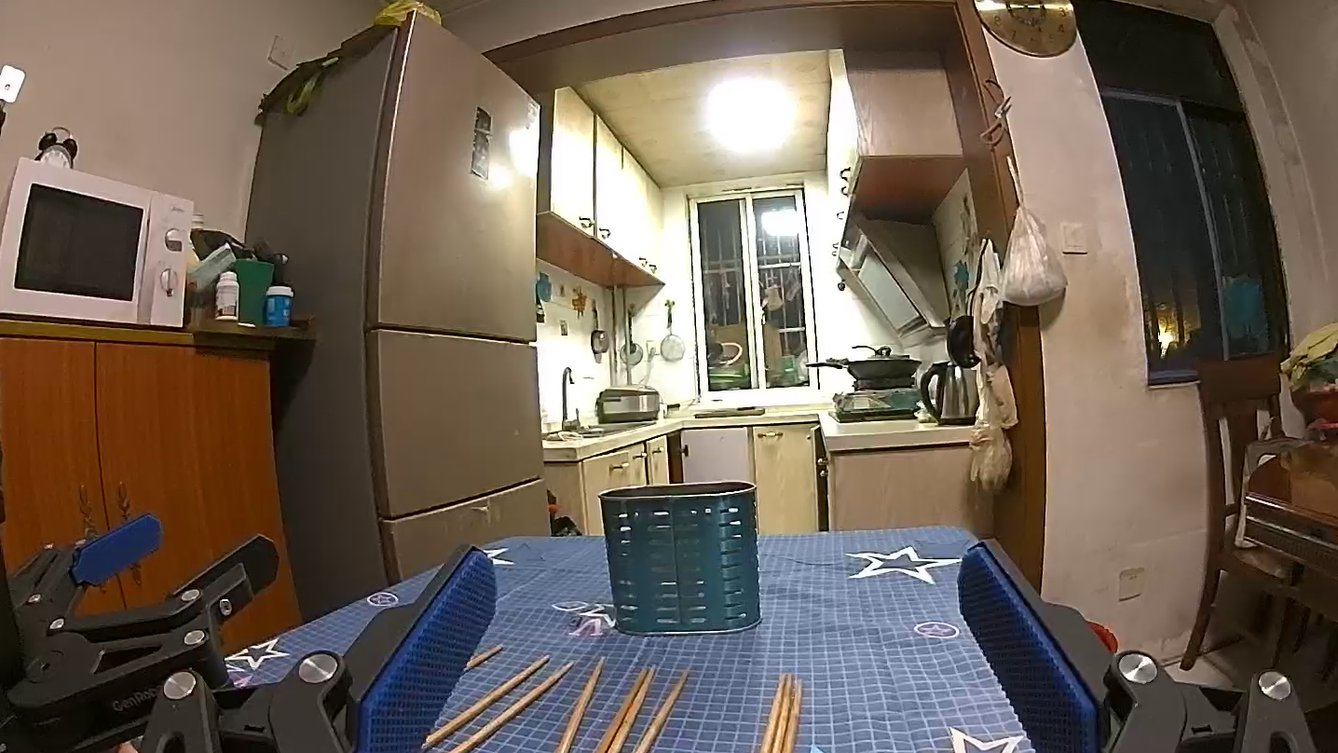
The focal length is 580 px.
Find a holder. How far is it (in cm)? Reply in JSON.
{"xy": [681, 560], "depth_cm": 52.2}
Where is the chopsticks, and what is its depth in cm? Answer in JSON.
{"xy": [614, 751], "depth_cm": 31.1}
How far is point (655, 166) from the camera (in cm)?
334.7
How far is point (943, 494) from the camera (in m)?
1.648
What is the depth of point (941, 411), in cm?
179.7
